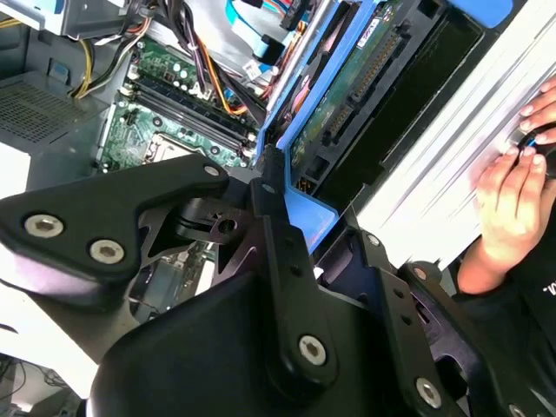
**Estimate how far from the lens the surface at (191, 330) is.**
0.063 m.

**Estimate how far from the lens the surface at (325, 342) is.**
0.067 m.

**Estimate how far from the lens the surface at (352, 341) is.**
0.079 m.

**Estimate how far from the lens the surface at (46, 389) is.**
2.077 m.

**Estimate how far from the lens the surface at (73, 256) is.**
0.062 m.

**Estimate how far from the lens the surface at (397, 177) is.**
0.457 m.

